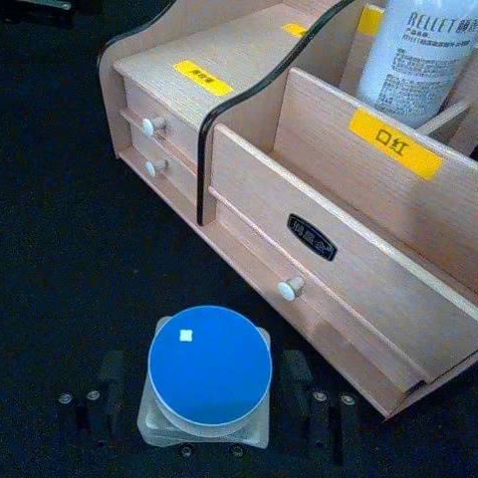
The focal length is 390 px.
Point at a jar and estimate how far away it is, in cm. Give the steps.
Location: (209, 366)
Edge pixels: (146, 375), (272, 377)
Size in the image = √((272 − 146)² + (377 − 375)²) = 126 px
True size ≈ 5.3 cm
Distance from the camera = focal length × true size ÷ size in the image = 390 × 5.3 ÷ 126 = 16.4 cm
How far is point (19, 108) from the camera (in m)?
0.390
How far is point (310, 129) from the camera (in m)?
0.236
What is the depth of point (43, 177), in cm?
32.5
